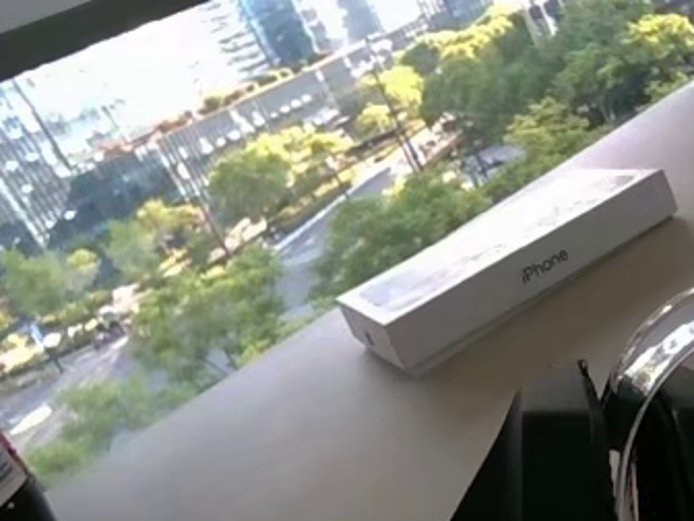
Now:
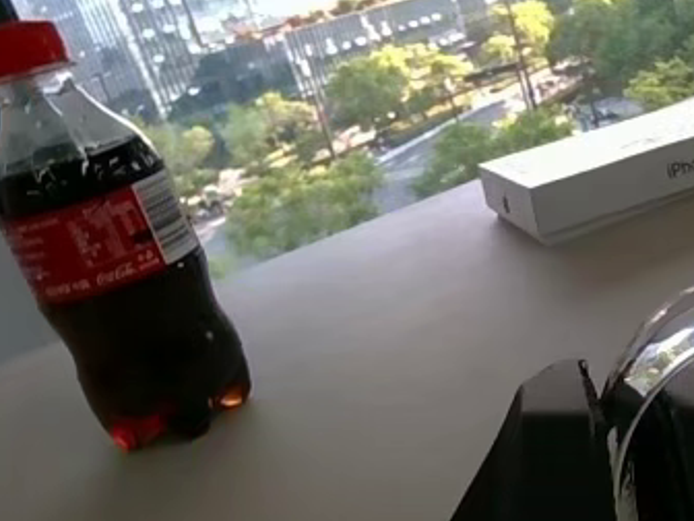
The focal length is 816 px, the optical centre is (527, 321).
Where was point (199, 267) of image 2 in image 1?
[33, 502]
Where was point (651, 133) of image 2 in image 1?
[501, 237]
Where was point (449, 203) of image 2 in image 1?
[319, 336]
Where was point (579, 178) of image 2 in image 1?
[434, 301]
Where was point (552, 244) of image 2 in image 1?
[420, 375]
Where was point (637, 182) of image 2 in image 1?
[493, 293]
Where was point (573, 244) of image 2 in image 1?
[438, 372]
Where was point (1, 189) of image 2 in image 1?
out of view
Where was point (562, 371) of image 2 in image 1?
on the gripper
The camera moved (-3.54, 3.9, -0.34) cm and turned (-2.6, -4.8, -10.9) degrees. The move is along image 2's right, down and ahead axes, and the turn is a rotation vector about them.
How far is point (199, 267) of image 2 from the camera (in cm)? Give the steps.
In image 1: (33, 502)
Lens distortion: too large to triangulate
Depth ≈ 29.7 cm
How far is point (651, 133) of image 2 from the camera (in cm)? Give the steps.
In image 1: (501, 237)
Lens distortion: small
Without the rotation = (501, 237) rotated by (2.6, 4.8, 10.9) degrees = (589, 202)
Parallax in y = 202 - 133 = 69 px
Pixels from centre = 202 - 321 = -119 px
Depth = (focal length · move down - pixels from centre · move ahead) / parallax = (816 · 3.9 - (-119) · (-0.34)) / 69 = (3182.4 - 40.46) / 69 = 3141.94 / 69 = 45.5 cm
